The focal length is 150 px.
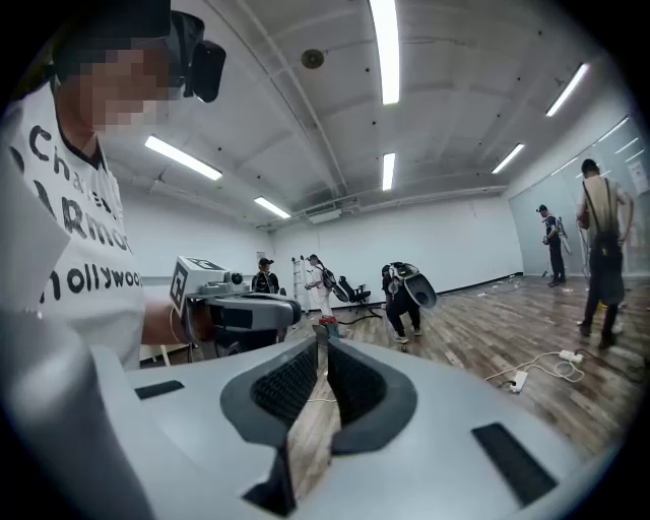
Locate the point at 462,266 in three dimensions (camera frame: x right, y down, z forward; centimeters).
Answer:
(397.0, 10.6, 349.7)

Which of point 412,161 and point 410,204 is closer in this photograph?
point 412,161

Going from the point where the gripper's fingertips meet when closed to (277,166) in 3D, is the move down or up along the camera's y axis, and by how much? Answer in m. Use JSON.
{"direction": "up", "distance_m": 2.109}

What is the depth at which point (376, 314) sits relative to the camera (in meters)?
3.447

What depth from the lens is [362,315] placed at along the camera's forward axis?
3576mm

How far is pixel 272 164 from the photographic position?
277.9 cm

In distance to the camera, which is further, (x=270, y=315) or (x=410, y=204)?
(x=410, y=204)

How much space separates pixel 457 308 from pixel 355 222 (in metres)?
3.472

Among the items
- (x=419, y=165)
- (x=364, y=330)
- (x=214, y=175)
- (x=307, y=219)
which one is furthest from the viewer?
(x=307, y=219)

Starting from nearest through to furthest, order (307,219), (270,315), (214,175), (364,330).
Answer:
(270,315)
(214,175)
(364,330)
(307,219)

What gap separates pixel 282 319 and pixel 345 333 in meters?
2.857

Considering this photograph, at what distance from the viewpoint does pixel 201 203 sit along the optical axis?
2896mm

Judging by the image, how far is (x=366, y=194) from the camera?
4277 mm

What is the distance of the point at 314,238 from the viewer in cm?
498.9

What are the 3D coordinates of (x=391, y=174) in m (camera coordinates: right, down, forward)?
(1.378, -1.793, 2.704)

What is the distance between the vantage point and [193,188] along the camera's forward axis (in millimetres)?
2508

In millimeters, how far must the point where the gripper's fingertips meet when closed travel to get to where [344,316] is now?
3959

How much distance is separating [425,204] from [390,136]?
7.618ft

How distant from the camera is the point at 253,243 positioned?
15.146 feet

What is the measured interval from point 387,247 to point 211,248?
15.291 ft

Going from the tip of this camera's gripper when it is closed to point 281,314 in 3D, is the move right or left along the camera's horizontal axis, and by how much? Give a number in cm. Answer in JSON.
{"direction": "left", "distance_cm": 3.0}

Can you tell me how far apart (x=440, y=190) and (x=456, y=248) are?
1729 mm

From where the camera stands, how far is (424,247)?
390.1cm

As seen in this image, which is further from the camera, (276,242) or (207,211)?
(276,242)

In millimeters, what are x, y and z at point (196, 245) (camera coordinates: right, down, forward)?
(-2837, -395, 2865)

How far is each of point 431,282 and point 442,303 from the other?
2.915 ft

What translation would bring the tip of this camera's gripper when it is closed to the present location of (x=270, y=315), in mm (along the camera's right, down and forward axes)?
(-40, -6, 23)
